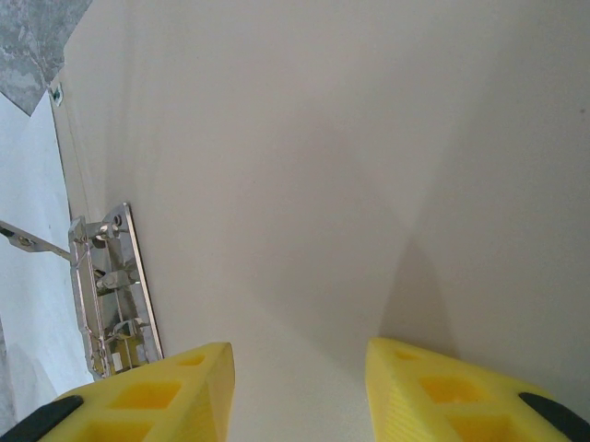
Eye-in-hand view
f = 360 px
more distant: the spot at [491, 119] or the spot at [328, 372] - The spot at [328, 372]
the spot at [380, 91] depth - 0.089 meters
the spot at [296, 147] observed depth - 0.106 meters
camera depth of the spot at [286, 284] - 0.112 meters
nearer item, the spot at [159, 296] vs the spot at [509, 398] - The spot at [509, 398]
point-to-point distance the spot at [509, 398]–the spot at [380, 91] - 0.070 meters
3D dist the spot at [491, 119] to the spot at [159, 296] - 0.144 meters
